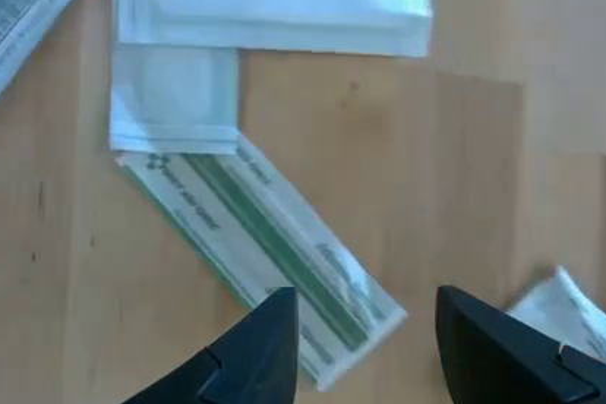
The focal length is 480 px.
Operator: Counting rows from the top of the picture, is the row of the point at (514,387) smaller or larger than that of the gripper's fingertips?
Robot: larger
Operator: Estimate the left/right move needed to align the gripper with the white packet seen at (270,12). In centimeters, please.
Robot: left 2.9 centimeters
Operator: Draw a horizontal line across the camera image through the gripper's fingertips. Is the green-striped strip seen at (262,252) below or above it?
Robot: above
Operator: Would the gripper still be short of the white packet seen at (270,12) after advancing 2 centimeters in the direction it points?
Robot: yes
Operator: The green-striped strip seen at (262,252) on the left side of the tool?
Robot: yes
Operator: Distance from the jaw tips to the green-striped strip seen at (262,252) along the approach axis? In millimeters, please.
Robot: 33 millimeters
